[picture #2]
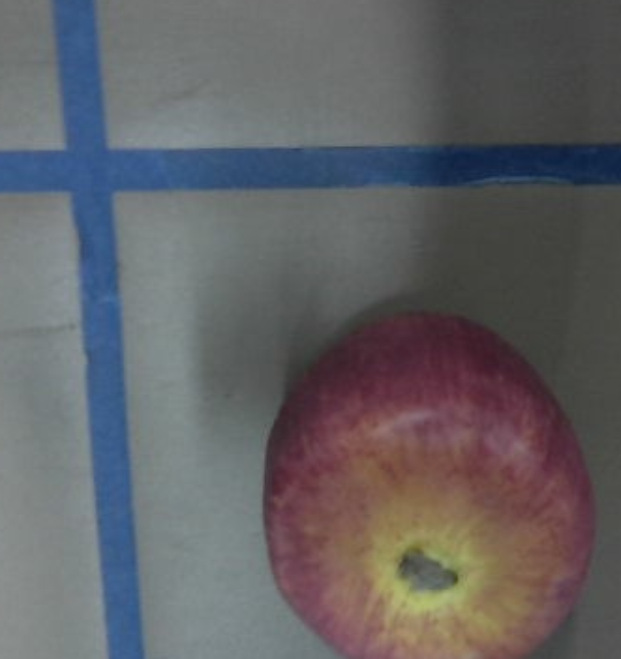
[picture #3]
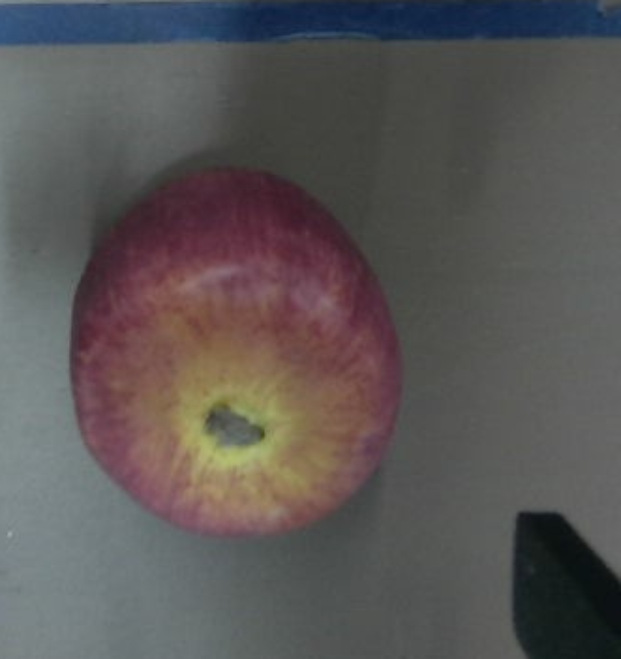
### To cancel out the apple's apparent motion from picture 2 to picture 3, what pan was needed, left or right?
left

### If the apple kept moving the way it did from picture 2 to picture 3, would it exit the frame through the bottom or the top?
the top

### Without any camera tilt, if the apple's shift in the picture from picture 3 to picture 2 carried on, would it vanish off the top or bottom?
bottom

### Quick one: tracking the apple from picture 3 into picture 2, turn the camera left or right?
right

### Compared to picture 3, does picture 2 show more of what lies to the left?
yes

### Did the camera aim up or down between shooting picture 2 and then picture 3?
down

